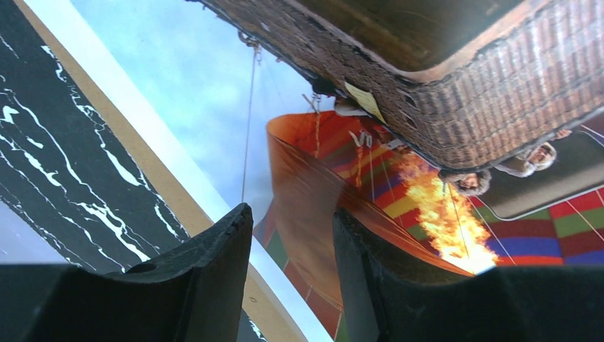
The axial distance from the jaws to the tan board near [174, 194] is 2.4 cm.
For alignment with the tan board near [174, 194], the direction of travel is left.
